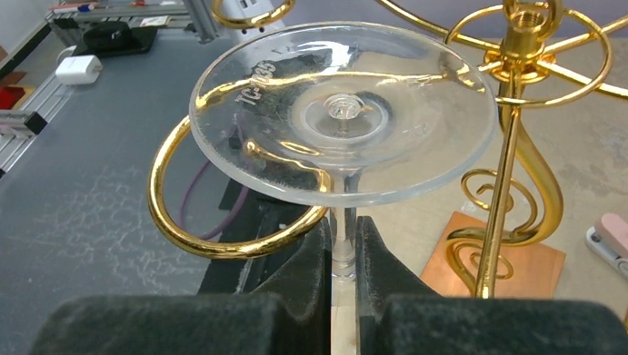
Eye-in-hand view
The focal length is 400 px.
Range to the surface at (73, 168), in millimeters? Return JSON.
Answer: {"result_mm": 633}
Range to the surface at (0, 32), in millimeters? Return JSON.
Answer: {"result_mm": 2536}
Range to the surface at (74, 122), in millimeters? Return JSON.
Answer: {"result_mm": 706}
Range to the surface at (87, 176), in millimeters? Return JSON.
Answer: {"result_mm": 615}
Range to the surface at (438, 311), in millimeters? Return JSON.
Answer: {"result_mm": 33}
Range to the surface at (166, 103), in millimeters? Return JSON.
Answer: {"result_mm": 684}
